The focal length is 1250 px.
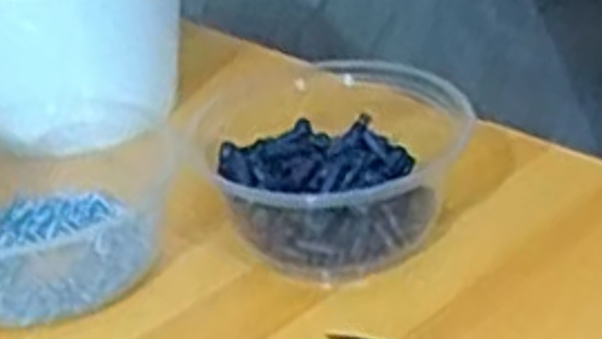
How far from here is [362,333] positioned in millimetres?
517

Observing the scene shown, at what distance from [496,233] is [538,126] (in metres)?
0.629

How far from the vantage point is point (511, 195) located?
0.583 metres

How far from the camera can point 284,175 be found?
22.25 inches

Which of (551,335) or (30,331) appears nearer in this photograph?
(551,335)

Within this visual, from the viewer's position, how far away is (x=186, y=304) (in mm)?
549

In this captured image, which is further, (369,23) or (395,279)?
(369,23)

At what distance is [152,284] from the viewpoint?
56.8 cm

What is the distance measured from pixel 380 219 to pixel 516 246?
0.202 ft

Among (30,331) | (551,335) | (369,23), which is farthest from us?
(369,23)

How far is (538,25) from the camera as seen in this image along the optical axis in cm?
109.6

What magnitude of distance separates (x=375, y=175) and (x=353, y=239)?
0.047m

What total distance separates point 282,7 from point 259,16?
0.019m

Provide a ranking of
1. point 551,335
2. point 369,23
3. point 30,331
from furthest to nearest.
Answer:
point 369,23
point 30,331
point 551,335

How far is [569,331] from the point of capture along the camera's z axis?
0.503 m

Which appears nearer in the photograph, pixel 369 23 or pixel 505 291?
pixel 505 291

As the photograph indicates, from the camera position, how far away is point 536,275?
1.735ft

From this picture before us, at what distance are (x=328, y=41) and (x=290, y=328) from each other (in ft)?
1.459

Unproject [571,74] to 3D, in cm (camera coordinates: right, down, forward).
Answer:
(25.4, -8.9, 115.6)

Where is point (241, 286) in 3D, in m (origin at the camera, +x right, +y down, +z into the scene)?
(-0.026, 0.052, 0.554)

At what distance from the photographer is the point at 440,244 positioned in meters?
0.550

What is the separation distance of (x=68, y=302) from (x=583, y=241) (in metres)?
0.227

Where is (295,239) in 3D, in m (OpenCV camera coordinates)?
(-0.002, 0.030, 0.543)
